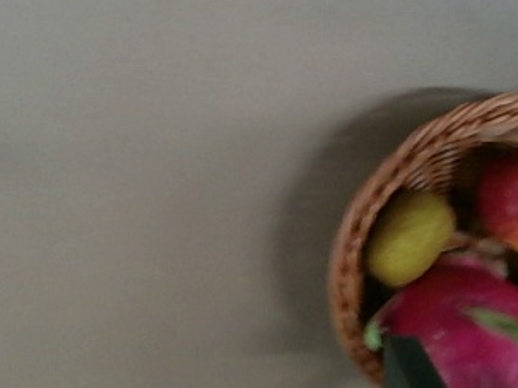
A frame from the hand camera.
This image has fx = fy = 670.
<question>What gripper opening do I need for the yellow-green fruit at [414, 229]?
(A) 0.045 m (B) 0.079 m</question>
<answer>(A) 0.045 m</answer>
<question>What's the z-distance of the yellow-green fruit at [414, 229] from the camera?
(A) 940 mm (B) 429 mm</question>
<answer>(B) 429 mm</answer>
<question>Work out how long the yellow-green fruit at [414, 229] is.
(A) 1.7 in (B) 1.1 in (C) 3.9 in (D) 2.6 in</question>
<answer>(D) 2.6 in</answer>
